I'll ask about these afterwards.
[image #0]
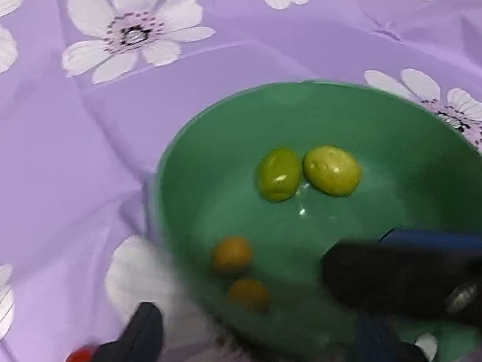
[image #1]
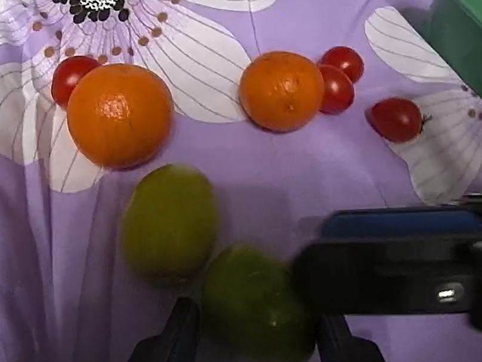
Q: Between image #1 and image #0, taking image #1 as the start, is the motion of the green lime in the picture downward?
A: no
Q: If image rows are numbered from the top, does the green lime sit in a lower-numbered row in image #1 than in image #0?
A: no
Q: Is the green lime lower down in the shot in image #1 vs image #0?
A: yes
